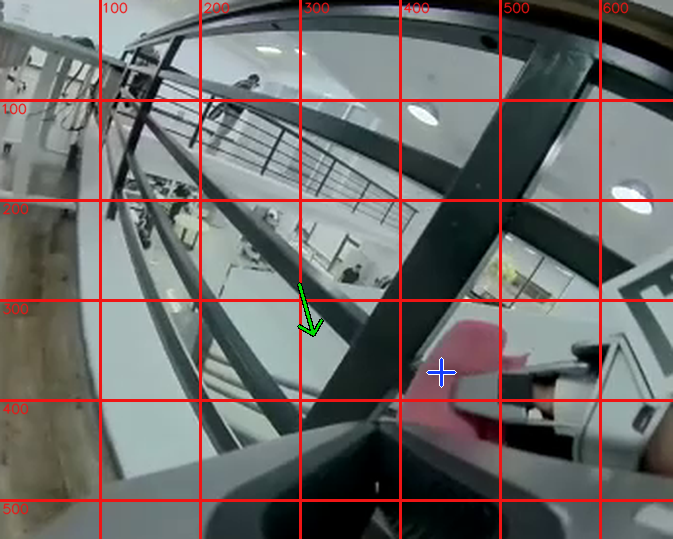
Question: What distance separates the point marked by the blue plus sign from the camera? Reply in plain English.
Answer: Along the camera's viewing axis, the point marked by the blue plus sign is 0.20 metres out.

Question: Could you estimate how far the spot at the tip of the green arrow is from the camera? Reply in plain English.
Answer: The picture puts the spot at the tip of the green arrow at a depth of 2.16 metres.

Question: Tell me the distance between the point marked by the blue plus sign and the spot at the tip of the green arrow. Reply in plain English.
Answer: Between the point marked by the blue plus sign and the spot at the tip of the green arrow, the distance is 2.01 metres.

